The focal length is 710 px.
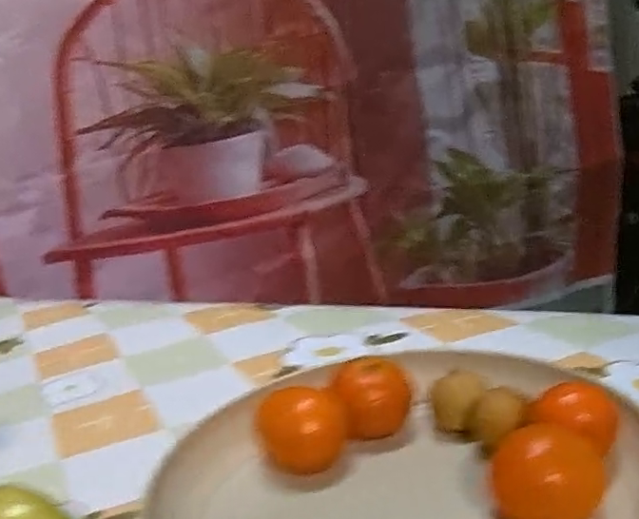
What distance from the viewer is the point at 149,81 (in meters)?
0.885

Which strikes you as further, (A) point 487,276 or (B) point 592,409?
(A) point 487,276

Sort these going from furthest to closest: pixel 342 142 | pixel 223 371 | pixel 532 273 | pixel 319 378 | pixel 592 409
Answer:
1. pixel 532 273
2. pixel 342 142
3. pixel 223 371
4. pixel 319 378
5. pixel 592 409

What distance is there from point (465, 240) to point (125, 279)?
52.7cm

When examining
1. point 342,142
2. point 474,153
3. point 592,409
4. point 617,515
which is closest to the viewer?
point 617,515

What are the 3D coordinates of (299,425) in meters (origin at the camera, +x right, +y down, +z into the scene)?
(-0.008, 0.065, 0.274)

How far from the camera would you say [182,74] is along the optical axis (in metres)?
0.900

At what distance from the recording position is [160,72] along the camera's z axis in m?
0.889

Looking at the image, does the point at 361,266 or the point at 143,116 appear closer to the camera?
the point at 143,116

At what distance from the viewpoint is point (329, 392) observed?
289 millimetres

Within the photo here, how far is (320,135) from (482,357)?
0.715 metres

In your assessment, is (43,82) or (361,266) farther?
(361,266)

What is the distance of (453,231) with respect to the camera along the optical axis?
110.7 centimetres

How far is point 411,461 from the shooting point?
0.282 meters

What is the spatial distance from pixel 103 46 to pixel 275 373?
24.61 inches

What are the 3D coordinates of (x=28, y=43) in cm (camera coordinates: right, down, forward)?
(-34.9, -28.6, 81.3)

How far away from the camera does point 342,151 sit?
1.009 metres

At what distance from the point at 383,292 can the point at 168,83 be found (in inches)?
17.51

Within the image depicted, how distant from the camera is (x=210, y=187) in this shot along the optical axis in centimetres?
94.8

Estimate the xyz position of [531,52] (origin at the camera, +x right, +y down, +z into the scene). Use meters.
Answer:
(0.343, -0.343, 1.084)

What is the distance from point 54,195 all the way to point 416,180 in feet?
1.707

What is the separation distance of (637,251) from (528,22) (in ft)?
1.593

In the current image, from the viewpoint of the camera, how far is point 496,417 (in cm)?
27.1
